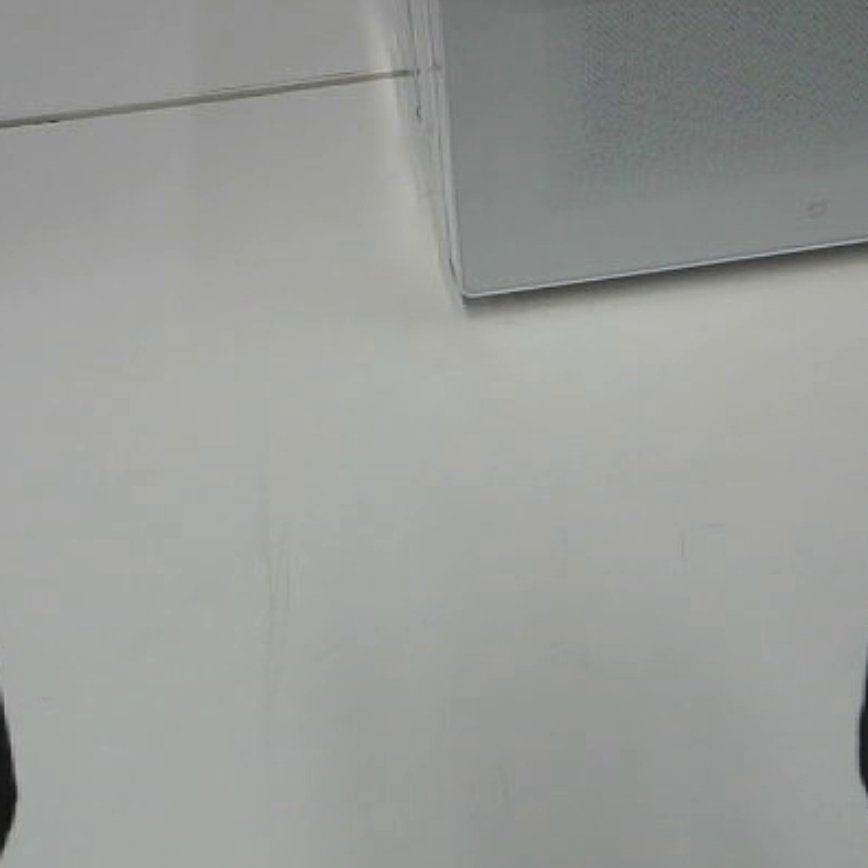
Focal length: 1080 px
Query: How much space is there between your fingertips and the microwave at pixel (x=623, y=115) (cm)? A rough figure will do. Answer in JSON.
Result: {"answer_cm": 39}
